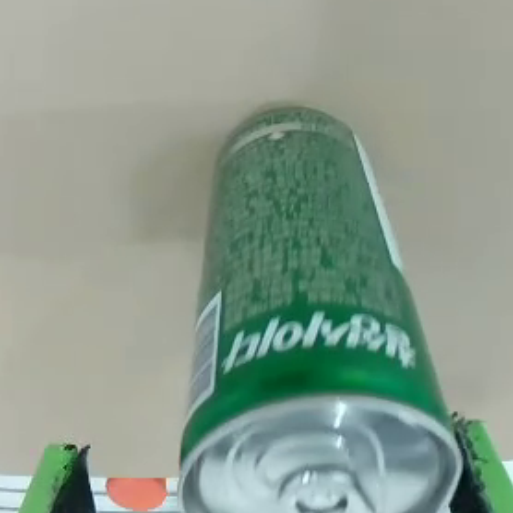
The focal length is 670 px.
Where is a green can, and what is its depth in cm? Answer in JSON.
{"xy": [309, 349], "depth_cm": 11.1}
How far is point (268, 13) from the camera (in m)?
0.196
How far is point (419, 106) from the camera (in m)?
0.215
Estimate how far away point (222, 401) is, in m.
0.110
